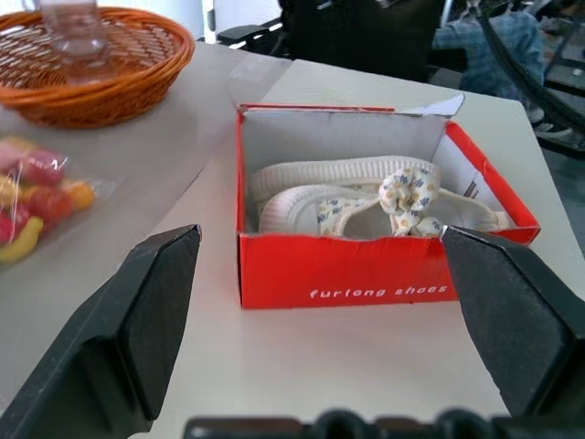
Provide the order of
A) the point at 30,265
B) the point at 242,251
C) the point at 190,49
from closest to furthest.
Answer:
1. the point at 242,251
2. the point at 30,265
3. the point at 190,49

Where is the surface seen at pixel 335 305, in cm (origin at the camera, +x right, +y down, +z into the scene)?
(2.8, 5.7, 24.5)

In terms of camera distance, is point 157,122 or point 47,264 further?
point 157,122

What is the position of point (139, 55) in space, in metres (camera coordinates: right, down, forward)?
(-0.216, -0.235, 0.504)

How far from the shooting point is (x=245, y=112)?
0.301m

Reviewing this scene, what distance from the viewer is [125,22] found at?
50.1 centimetres

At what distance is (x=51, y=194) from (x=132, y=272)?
0.269 metres

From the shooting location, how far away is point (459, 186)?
305 mm

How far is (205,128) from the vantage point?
1.380 feet

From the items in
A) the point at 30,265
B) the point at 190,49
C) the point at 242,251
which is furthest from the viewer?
the point at 190,49

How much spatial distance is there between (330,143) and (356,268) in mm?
146

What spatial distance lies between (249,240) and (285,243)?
0.019m

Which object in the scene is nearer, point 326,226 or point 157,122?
point 326,226

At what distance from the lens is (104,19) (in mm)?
496

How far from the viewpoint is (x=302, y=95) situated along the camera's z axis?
50.4 cm

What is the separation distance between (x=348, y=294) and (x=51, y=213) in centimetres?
23.6

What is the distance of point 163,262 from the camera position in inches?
2.94

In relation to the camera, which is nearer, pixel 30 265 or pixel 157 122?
pixel 30 265

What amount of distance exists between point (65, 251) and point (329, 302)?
203 mm

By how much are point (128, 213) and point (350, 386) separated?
22.7 centimetres

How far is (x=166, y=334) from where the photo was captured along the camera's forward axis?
0.246 ft

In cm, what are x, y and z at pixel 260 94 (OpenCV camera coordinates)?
(-4.4, -17.5, 49.7)

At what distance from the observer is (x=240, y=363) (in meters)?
0.211
